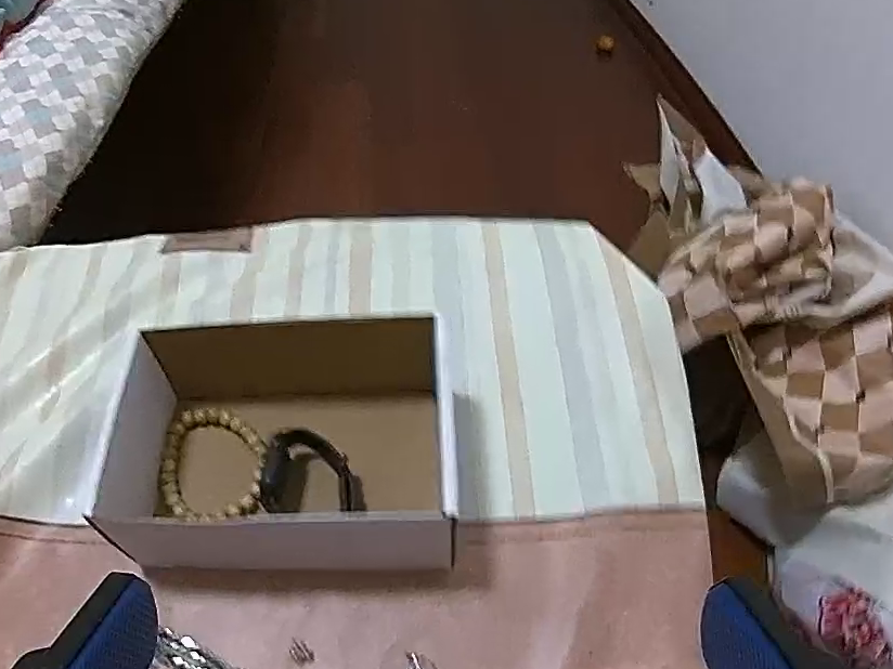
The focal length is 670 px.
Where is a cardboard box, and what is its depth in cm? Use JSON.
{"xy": [369, 384], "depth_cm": 40.5}
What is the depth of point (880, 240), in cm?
79.6
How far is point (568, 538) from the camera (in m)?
0.35
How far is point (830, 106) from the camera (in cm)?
85.6
